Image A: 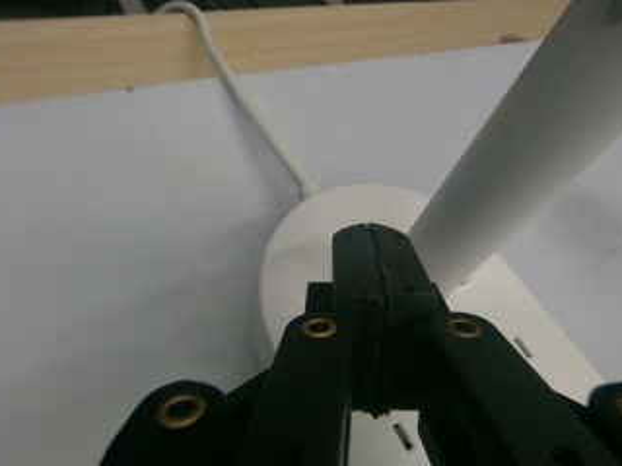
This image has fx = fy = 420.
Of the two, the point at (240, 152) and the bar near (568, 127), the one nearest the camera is the bar near (568, 127).
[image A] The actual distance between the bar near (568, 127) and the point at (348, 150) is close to 15.5 centimeters.
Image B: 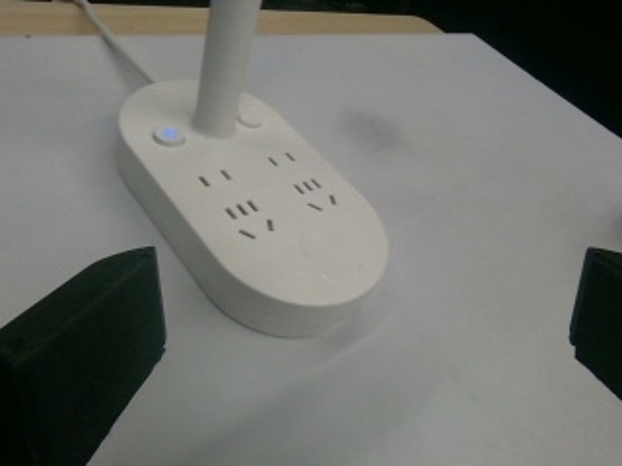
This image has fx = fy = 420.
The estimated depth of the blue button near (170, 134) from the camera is 22.3 centimeters.
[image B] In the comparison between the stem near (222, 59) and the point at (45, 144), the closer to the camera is the stem near (222, 59).
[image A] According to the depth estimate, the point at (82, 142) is 19.0 centimeters from the camera.
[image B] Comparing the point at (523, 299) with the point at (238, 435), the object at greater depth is the point at (523, 299).
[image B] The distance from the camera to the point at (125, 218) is 22.3 centimeters.
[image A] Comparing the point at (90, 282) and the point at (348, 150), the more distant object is the point at (348, 150).
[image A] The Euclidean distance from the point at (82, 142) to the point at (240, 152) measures 6.9 centimeters.
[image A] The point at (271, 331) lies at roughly 12.8 centimeters from the camera.
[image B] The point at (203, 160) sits 22.2 centimeters from the camera.
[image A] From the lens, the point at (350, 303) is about 7.7 centimeters away.
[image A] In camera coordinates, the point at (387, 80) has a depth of 26.5 centimeters.
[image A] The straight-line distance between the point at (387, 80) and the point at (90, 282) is 20.4 centimeters.
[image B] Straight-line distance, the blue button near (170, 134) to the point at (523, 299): 24.1 centimeters.
